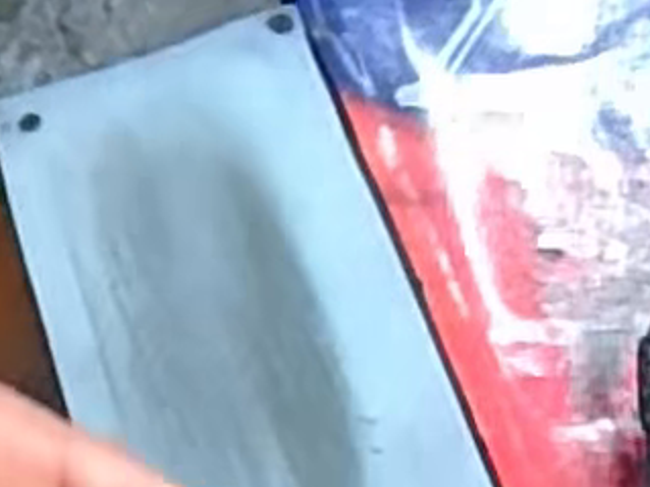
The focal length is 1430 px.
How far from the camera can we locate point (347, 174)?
39.3 centimetres

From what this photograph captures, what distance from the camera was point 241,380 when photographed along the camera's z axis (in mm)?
365

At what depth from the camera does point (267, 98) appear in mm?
403

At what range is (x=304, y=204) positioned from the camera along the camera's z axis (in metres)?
0.388

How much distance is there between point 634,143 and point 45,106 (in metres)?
0.166

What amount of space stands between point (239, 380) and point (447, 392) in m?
0.054

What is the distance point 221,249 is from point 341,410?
0.055 meters

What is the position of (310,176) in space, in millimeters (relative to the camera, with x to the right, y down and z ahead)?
(-4, -18, 392)

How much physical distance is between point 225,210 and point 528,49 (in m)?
0.106

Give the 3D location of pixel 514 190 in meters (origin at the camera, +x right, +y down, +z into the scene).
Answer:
(0.053, -0.015, 0.395)

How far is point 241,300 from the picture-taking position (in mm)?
374

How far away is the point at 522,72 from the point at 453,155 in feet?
0.108

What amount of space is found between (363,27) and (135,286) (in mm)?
106

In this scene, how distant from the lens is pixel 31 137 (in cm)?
40.1

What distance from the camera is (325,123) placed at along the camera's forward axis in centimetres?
40.0

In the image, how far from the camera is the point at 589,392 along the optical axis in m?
0.368

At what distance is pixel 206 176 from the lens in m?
0.391

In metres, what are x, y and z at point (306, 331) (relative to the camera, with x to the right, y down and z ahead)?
(-0.005, 0.023, 0.370)
